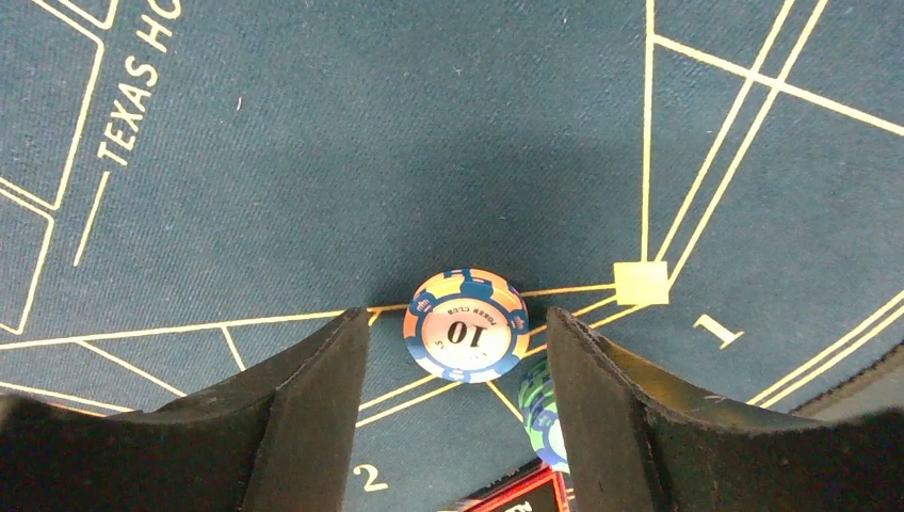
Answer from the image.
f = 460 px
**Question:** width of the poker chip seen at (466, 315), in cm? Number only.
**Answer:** 3.9

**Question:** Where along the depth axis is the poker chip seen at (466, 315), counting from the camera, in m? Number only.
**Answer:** 0.142

